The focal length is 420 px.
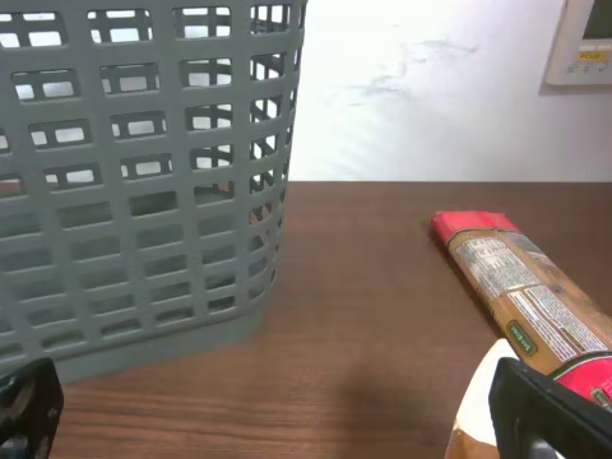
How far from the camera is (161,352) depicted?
30.9 cm

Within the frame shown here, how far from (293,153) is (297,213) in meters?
0.118

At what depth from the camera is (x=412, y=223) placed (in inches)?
20.38

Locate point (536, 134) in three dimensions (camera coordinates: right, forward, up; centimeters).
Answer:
(32.7, 60.8, 13.6)

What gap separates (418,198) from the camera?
58.1cm

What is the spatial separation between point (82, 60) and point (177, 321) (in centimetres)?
18.9

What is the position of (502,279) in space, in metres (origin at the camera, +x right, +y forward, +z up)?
(0.171, 0.371, -0.044)

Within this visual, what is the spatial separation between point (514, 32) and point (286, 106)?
0.448 metres

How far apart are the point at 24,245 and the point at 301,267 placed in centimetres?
26.1

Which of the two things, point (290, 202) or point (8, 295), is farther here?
point (290, 202)

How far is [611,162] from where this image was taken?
63.5 centimetres

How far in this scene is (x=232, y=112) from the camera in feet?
0.718

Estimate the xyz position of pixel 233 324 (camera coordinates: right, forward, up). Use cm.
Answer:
(-5.7, 32.5, -7.5)

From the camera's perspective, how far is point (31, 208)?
0.674ft

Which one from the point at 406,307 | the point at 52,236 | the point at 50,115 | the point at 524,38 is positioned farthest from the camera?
the point at 524,38

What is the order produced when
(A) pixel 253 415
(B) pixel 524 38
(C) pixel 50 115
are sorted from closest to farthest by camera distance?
(C) pixel 50 115
(A) pixel 253 415
(B) pixel 524 38

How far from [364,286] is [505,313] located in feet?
0.399

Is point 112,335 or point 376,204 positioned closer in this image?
point 112,335

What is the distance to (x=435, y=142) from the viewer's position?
0.607 m

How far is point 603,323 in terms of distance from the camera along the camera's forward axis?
1.057 ft

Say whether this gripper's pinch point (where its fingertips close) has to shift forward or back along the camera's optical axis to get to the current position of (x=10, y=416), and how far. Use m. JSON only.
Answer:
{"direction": "back", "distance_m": 0.024}

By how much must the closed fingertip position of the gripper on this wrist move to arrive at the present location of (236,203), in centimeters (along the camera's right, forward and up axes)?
(-3.7, 16.2, 5.1)

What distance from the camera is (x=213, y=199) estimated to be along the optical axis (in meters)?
0.254

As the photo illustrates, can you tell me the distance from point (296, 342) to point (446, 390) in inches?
4.58

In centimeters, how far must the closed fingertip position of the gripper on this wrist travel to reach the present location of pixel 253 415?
20.6

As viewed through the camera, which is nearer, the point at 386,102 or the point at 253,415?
the point at 253,415

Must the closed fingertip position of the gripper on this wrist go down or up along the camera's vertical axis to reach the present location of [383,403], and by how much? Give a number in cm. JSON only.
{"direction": "down", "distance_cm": 8.6}
